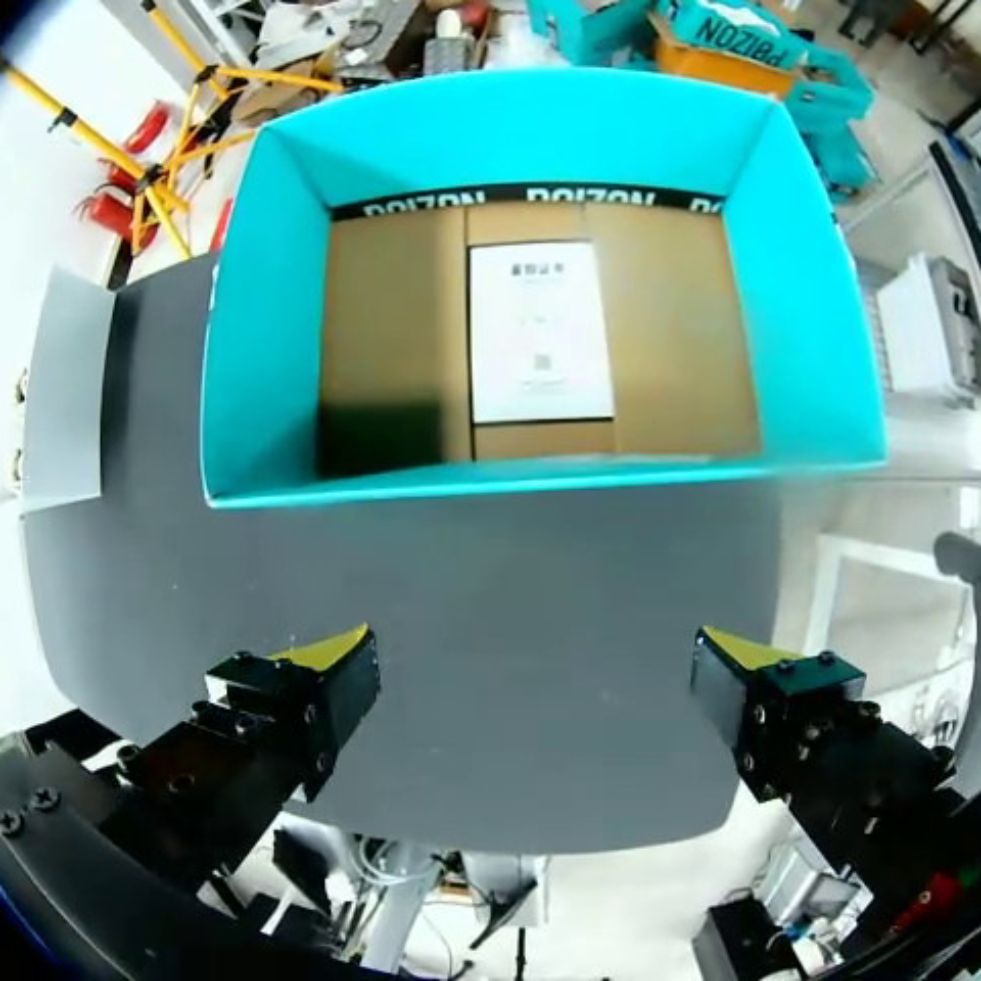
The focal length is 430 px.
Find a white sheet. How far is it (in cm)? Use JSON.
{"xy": [538, 332], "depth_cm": 34.6}
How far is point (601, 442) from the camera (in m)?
0.35
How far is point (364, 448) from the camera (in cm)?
34.3
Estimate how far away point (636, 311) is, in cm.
34.6
